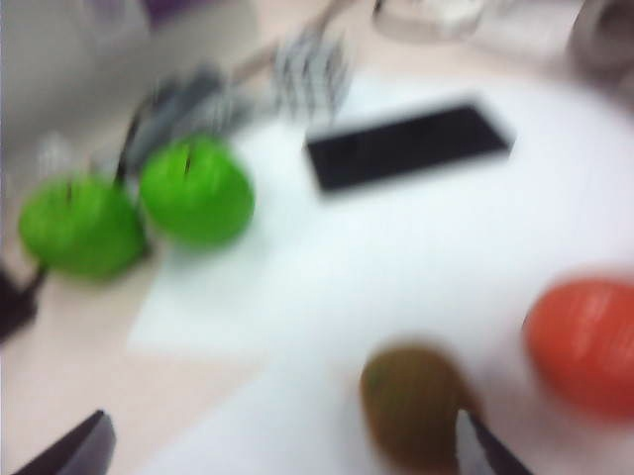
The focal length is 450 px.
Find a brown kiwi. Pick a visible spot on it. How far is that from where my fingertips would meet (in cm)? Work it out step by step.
Where the fingertips would meet: at (281, 418), depth ≈ 9.5 cm
Brown kiwi: at (414, 391), depth ≈ 21.1 cm
Ahead = object depth − fingertip depth = 21.1 − 9.5 = 11.6 cm
Right of the fingertips ≈ 5.1 cm
Down from the fingertips ≈ 3.4 cm
Straight-line distance = √(ahead² + right² + down²) = √(11.6² + 5.1² + 3.4²) = 13.1 cm
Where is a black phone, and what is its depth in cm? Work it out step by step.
Pixel: (454, 134)
Opposite edges: (313, 166), (492, 126)
Apparent size = √((492 − 313)² + (166 − 126)²) = 183 px
True size ≈ 15.7 cm
Depth = focal length × true size ÷ apparent size = 450 × 15.7 ÷ 183 = 38.6 cm
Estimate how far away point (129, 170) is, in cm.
39.7
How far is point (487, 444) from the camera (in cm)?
8.4
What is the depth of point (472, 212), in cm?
34.1
